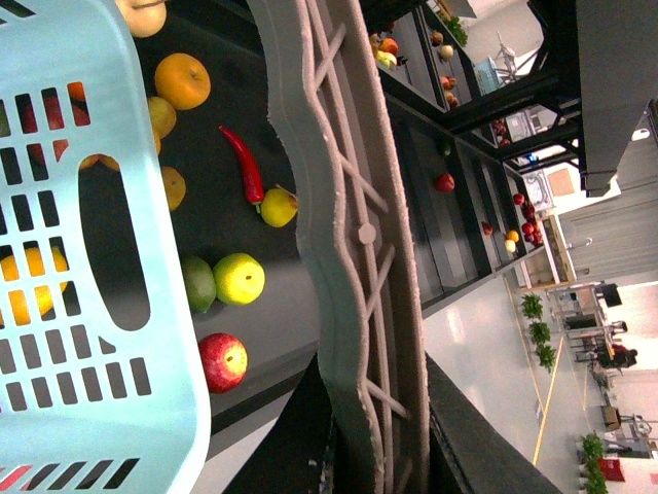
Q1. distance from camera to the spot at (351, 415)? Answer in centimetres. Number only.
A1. 6

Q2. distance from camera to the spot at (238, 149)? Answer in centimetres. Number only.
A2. 71

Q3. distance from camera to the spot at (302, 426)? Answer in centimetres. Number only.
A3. 6

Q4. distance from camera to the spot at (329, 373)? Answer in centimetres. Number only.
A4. 7

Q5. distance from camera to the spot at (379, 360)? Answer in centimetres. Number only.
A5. 7

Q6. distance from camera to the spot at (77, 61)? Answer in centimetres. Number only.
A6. 23

